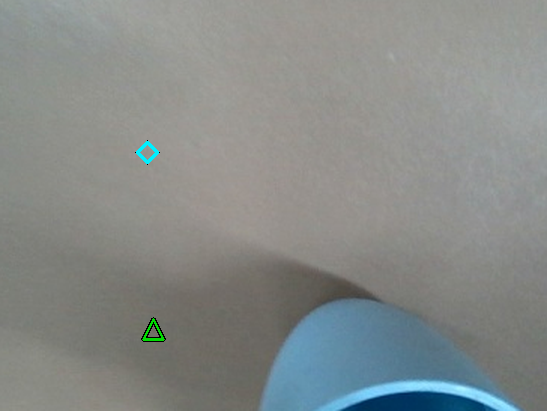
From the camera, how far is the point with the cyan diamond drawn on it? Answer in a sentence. Its depth is about 0.209 m.
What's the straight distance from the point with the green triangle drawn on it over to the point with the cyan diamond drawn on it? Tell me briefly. Estimated: 0.065 m.
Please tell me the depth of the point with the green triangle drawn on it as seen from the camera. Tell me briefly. 0.219 m.
